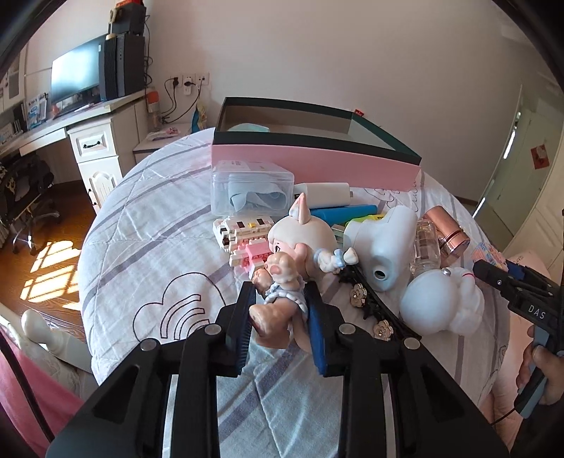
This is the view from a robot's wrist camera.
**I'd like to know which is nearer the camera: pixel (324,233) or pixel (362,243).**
Between pixel (362,243) and pixel (324,233), the nearer to the camera turns out to be pixel (324,233).

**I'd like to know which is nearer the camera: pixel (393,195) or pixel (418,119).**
Between pixel (418,119) and pixel (393,195), the nearer to the camera turns out to be pixel (393,195).

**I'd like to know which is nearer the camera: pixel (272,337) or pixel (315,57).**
Between pixel (315,57) and pixel (272,337), the nearer to the camera turns out to be pixel (272,337).

